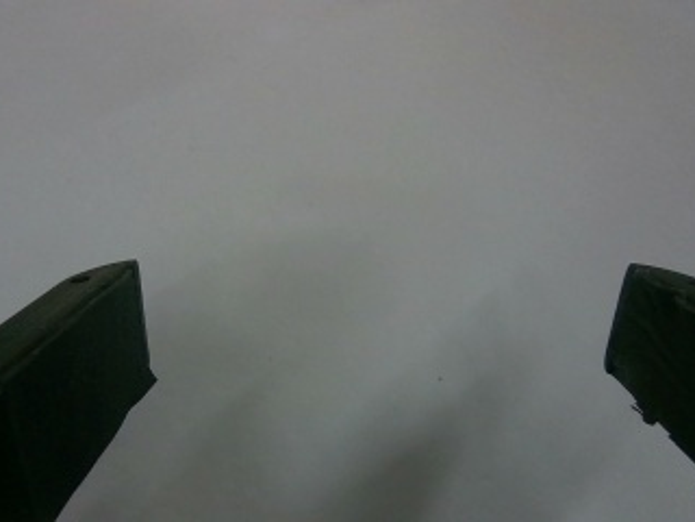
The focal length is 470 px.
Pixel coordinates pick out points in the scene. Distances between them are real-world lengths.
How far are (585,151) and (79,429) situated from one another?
0.201 meters

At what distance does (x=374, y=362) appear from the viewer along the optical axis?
13.2 centimetres

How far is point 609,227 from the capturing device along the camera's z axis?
0.176 m

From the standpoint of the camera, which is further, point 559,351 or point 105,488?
point 559,351

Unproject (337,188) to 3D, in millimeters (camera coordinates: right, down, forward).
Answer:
(-3, -25, 164)

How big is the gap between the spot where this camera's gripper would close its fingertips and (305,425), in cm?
4.0

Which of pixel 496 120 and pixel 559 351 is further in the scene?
pixel 496 120

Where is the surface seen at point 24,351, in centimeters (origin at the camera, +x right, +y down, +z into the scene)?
(-4.2, 1.2, 6.0)

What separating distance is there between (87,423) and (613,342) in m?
0.092

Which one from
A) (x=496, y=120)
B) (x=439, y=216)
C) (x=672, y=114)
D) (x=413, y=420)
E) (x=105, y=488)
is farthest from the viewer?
(x=672, y=114)

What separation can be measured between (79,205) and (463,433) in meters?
0.132

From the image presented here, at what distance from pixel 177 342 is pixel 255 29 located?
0.147 metres

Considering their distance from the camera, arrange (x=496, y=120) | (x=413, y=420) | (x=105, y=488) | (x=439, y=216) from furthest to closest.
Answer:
(x=496, y=120), (x=439, y=216), (x=413, y=420), (x=105, y=488)

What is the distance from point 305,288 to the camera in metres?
0.141

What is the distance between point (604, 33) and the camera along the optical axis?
25.1 centimetres

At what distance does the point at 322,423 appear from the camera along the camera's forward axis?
121mm

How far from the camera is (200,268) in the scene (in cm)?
13.8

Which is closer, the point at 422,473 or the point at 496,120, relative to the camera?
the point at 422,473

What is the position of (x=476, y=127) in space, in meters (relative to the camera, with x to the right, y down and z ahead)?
(0.053, -0.055, 0.193)

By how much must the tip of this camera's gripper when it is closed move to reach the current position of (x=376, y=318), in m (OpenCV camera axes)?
(0.002, 0.011, 0.027)

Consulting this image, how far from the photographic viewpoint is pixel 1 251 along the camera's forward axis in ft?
0.427

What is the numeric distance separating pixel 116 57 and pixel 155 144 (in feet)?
0.165

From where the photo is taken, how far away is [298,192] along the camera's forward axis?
0.160 metres

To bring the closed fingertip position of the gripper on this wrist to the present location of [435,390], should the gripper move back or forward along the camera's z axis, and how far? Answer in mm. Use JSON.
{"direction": "forward", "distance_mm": 18}

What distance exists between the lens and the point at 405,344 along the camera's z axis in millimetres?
137

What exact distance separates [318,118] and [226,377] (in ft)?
0.345

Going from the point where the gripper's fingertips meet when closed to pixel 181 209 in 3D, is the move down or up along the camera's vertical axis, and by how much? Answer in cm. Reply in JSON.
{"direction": "up", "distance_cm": 2.3}
